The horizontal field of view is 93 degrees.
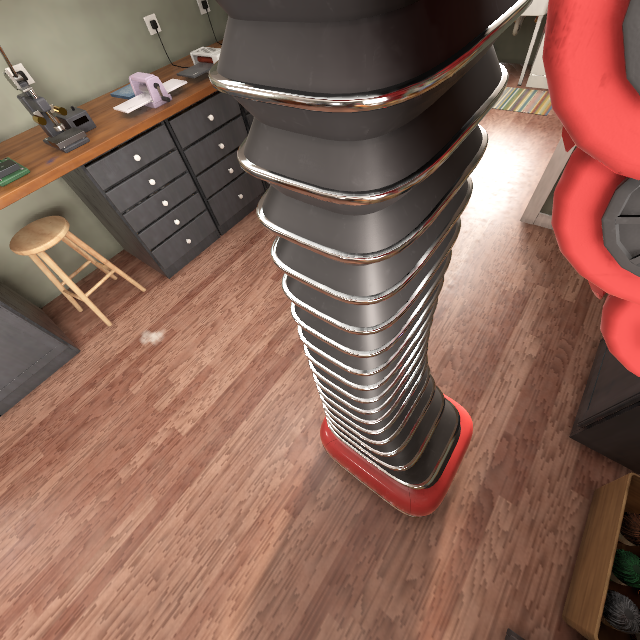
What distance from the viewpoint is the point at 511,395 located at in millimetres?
1382

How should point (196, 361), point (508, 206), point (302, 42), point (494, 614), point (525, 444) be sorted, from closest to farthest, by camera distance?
point (302, 42) → point (494, 614) → point (525, 444) → point (196, 361) → point (508, 206)

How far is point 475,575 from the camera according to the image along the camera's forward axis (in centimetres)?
105.5

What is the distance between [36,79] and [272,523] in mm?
2545

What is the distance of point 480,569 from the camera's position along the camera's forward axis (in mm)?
1062

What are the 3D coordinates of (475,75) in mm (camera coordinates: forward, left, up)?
(305, -157, 247)

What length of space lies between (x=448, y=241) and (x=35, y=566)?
1.935m

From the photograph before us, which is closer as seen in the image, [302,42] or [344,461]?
[302,42]

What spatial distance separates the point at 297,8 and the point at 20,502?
6.853 ft

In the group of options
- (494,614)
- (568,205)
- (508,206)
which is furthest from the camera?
(508,206)

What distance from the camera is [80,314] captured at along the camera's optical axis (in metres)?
2.028

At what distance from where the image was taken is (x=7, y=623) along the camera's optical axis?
1.144 m

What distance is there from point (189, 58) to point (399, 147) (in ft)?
8.748

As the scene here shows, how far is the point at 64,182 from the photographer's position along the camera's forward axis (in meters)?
1.914

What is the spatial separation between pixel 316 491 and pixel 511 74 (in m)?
4.454

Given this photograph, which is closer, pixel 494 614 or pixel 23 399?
pixel 494 614

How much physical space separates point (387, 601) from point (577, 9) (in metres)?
1.442

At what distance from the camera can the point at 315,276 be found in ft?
1.301

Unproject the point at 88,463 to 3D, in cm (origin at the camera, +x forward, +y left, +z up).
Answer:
(145.0, 111.2, -68.9)

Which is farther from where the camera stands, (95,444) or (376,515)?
(95,444)

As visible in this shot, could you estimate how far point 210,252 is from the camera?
2.222 metres

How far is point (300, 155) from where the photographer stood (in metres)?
0.271

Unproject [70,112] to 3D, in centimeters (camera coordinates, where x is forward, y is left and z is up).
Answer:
(151.6, 125.3, 104.2)
